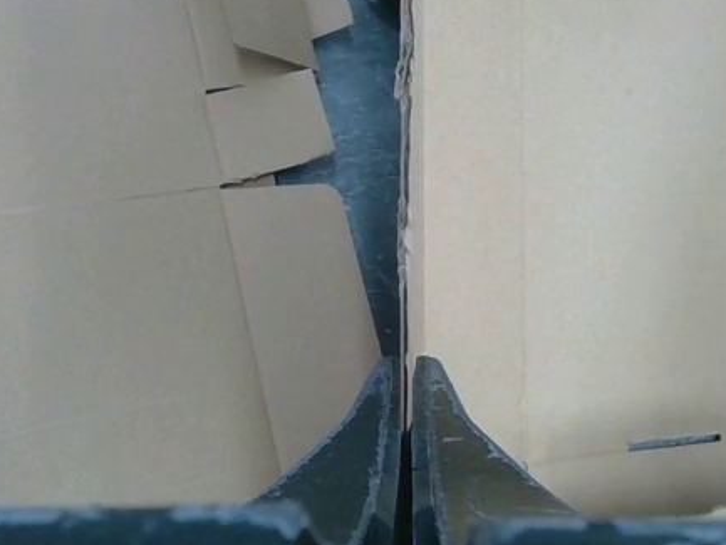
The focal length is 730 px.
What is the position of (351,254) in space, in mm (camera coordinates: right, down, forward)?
(-5, -9, 361)

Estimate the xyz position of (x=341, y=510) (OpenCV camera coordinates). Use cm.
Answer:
(-0.2, 2.5, 7.6)

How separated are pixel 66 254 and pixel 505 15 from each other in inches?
9.29

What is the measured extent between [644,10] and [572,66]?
0.174ft

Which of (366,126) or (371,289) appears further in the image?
(366,126)

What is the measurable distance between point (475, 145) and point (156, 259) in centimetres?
16.0

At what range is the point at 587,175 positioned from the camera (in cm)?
35.9

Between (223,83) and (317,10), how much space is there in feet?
0.251

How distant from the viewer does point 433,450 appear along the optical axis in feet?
0.310

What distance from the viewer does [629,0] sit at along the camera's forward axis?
36.5cm

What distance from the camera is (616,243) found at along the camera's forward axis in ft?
1.186

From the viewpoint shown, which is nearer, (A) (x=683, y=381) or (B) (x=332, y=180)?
(A) (x=683, y=381)

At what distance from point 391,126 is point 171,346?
184 mm

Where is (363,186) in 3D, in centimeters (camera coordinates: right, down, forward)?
(0.1, -4.8, 41.0)

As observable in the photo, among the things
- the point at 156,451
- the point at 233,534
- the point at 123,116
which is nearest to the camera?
the point at 233,534

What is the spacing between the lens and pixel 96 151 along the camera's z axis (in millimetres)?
366

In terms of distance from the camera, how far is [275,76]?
393mm

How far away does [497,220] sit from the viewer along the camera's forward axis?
1.133 ft

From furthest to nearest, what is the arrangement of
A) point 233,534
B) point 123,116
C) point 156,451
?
point 123,116, point 156,451, point 233,534

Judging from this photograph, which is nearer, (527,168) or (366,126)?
(527,168)

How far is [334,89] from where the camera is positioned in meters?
0.432

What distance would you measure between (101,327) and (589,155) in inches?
9.77

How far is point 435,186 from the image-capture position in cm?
33.4
